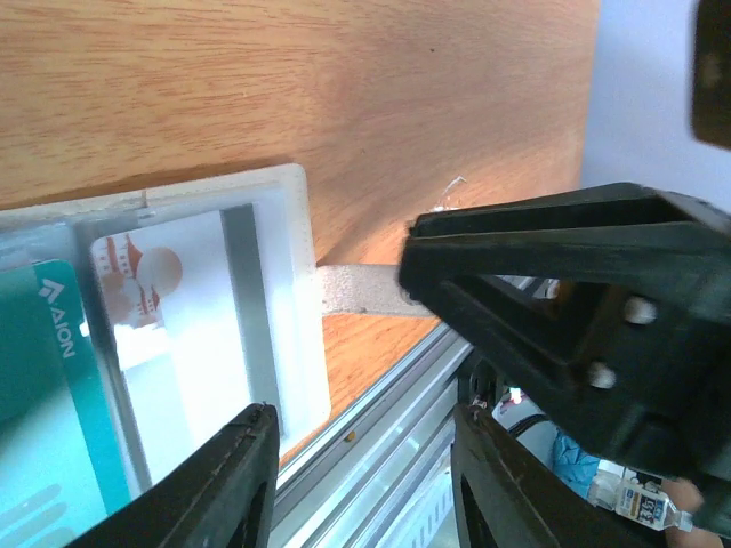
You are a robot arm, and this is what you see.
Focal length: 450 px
Operator: hmm, the teal card... left of my hand or right?
Robot: left
